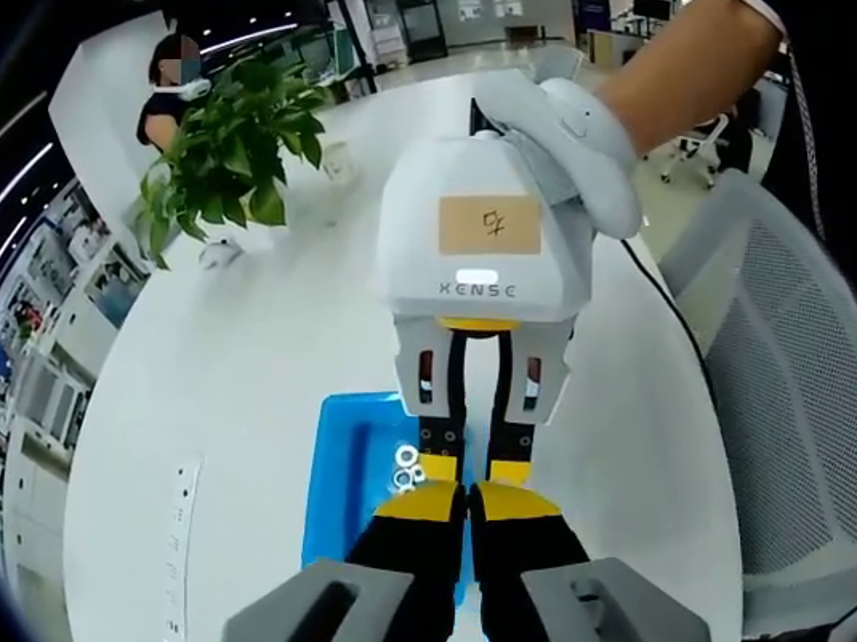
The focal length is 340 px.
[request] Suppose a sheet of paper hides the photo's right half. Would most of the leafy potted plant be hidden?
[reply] no
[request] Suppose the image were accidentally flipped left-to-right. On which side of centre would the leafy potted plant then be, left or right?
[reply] right
